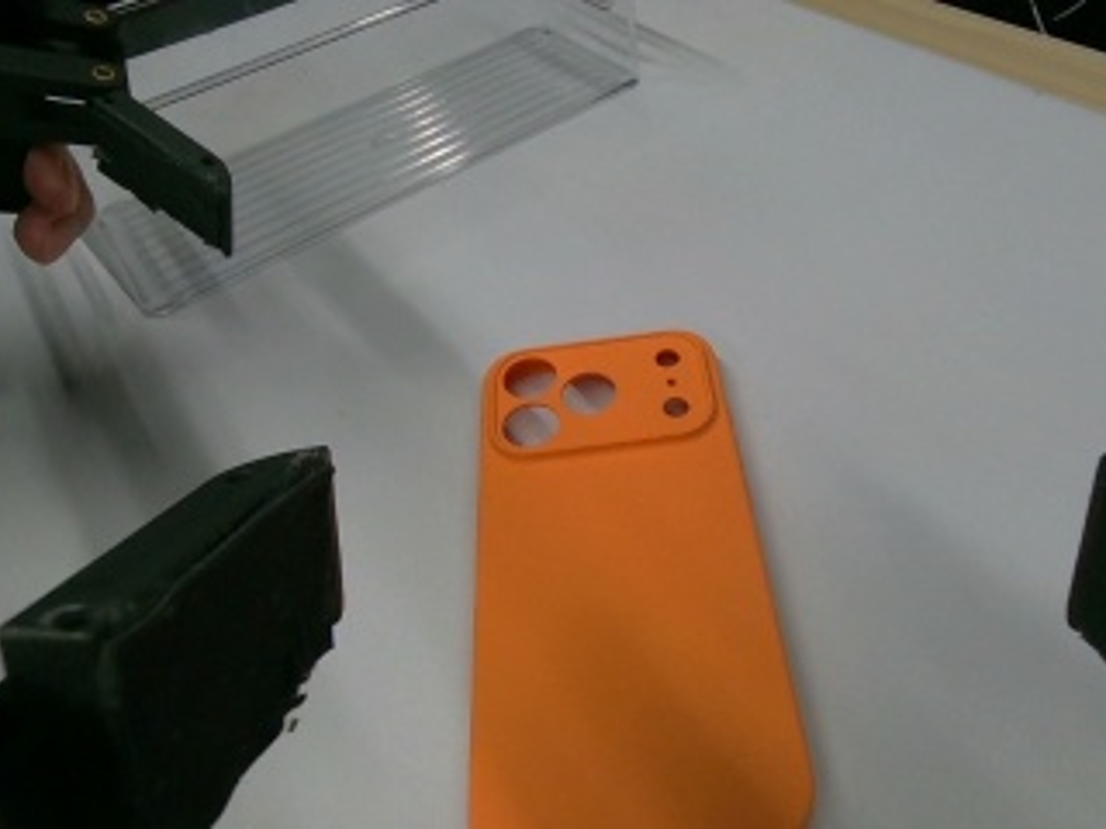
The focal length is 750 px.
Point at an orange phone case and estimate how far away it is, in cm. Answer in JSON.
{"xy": [637, 723], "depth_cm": 16.9}
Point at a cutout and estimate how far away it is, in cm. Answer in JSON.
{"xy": [589, 388], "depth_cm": 23.4}
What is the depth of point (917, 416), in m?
0.230
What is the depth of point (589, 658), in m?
0.180
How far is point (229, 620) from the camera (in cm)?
6.0
